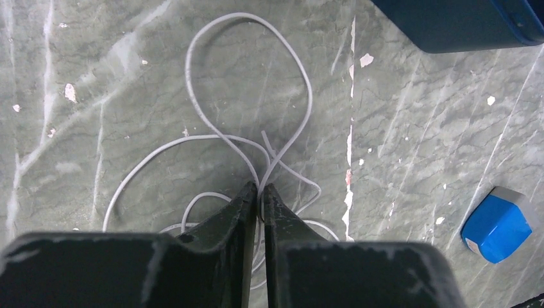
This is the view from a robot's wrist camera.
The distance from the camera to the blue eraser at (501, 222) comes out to 205 mm.
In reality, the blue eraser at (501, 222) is 56 mm wide.
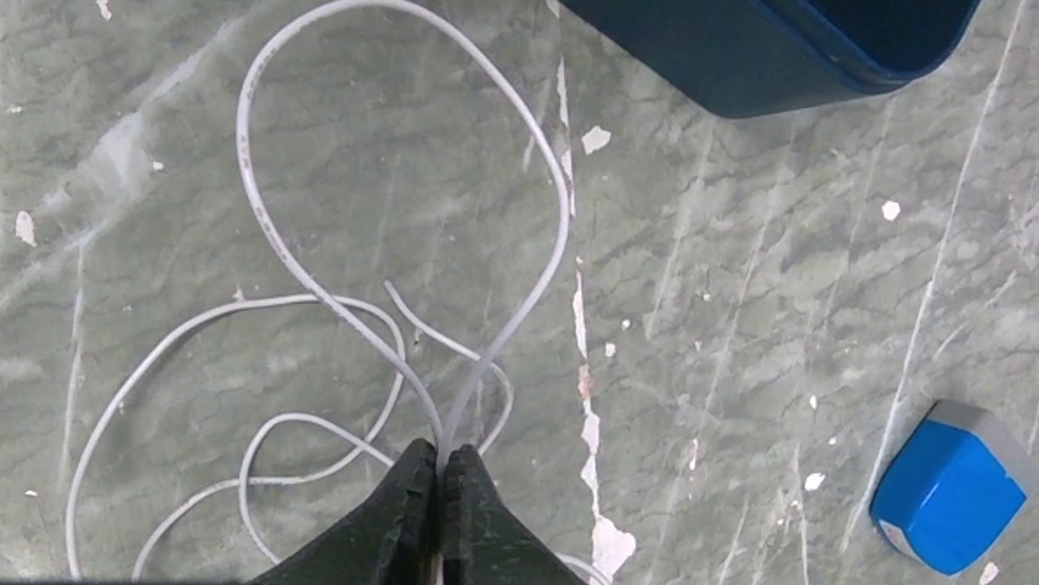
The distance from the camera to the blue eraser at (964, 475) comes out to 254 mm.
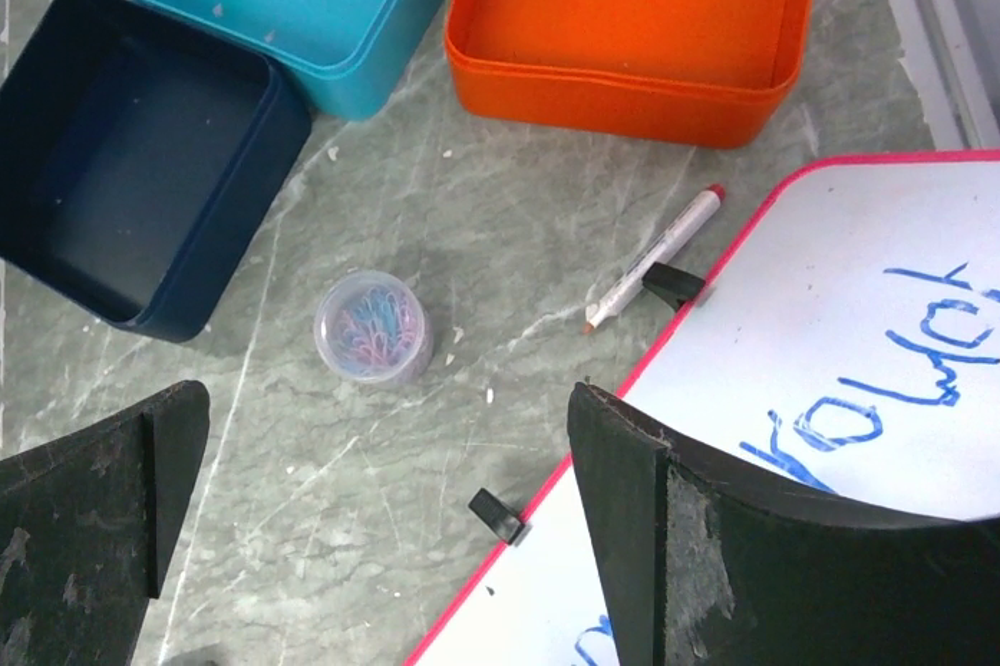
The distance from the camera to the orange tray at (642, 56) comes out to 377 mm.
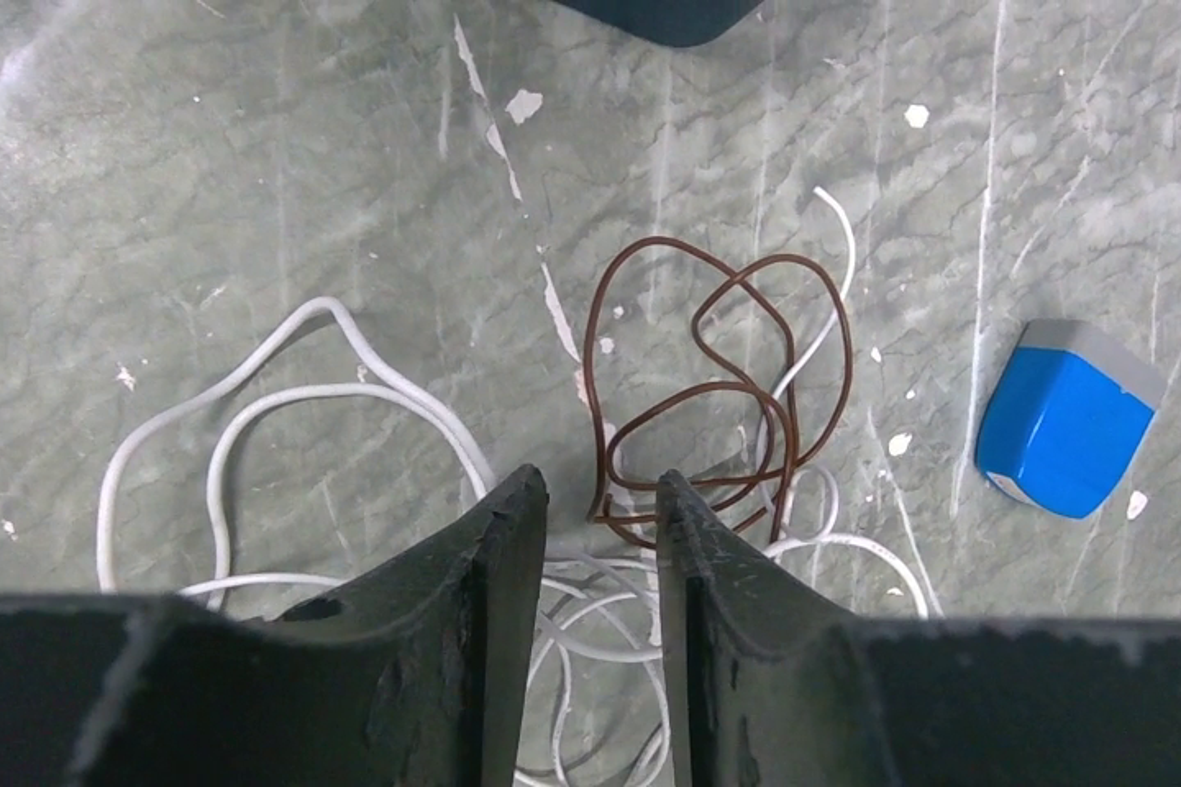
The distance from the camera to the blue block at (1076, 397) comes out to 203 mm.
